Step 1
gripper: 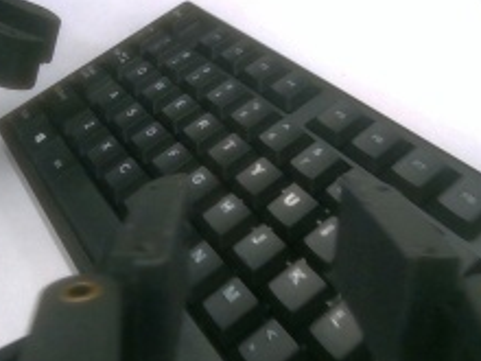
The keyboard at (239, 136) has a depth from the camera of 200 mm.
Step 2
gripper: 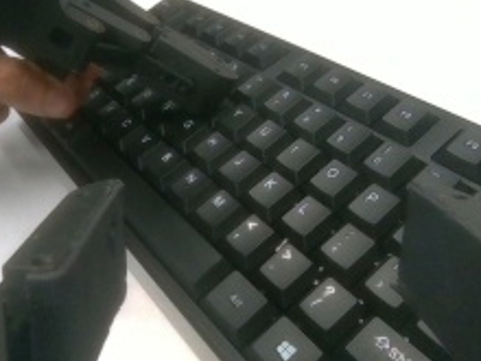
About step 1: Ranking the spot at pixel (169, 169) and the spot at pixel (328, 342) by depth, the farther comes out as the spot at pixel (169, 169).
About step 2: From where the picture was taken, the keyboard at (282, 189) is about 181 mm away.
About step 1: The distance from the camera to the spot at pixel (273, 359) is 135 mm.
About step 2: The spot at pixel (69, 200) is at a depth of 89 mm.
